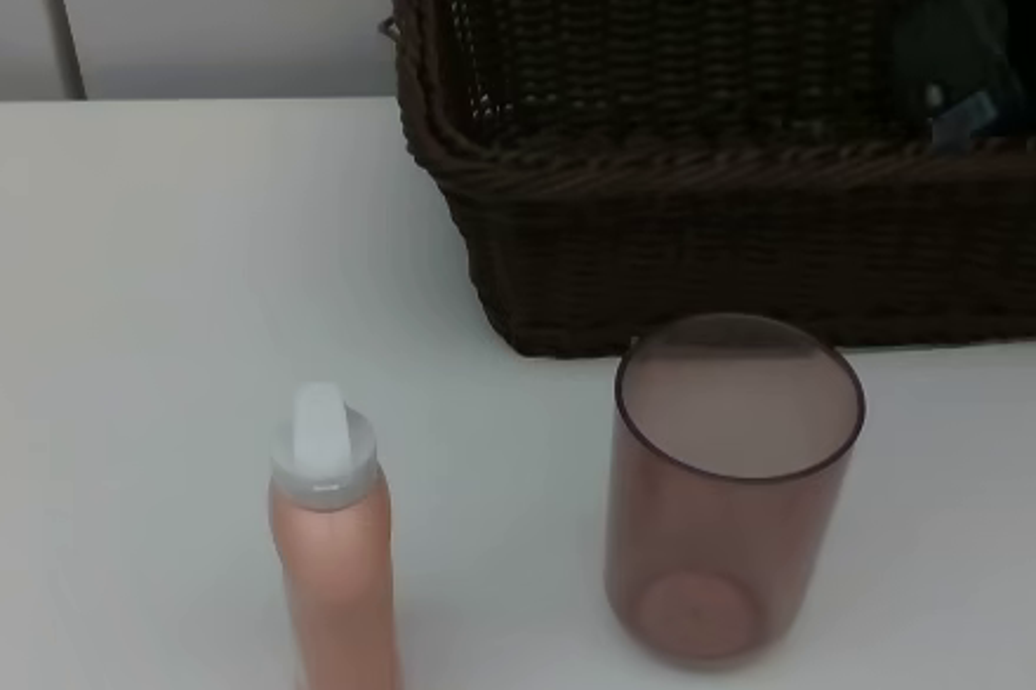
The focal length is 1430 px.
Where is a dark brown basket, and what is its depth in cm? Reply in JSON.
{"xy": [660, 109], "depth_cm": 64.2}
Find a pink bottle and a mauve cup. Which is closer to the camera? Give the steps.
Pink bottle: at (330, 502), depth ~ 37.2 cm
Mauve cup: at (740, 413), depth ~ 43.9 cm
Compare the depths: 37.2 < 43.9
Closer: pink bottle
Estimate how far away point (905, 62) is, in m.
0.591
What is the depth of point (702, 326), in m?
0.420
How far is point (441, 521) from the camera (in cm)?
50.2
